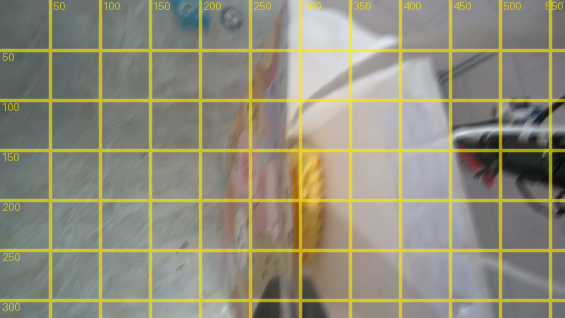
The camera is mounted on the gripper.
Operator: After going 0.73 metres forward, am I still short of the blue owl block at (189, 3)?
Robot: nope
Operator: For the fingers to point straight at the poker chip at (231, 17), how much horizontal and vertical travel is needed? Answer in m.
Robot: left 0.108 and up 0.141
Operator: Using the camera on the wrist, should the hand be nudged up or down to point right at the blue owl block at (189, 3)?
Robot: up
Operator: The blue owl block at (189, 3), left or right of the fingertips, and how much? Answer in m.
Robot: left 0.164
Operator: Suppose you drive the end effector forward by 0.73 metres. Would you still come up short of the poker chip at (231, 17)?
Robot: nope
